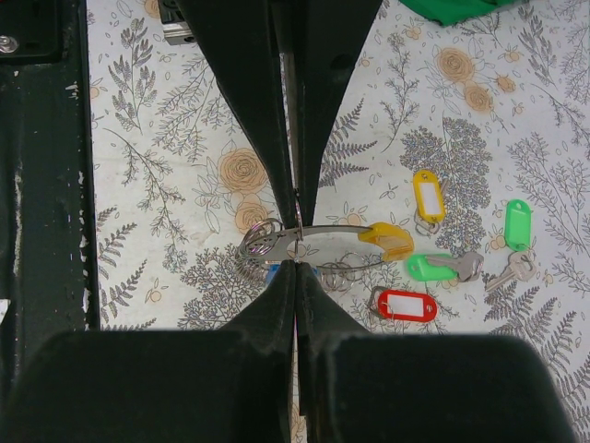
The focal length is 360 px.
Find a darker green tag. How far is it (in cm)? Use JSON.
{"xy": [517, 224], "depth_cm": 31.0}
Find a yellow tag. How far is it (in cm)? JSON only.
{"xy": [387, 240], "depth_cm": 18.1}
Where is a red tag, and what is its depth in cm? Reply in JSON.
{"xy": [406, 305], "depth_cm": 27.8}
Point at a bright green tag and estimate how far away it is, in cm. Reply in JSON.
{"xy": [427, 268], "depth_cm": 28.2}
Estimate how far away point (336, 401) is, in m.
0.031
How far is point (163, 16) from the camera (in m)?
0.309
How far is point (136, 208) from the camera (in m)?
0.270
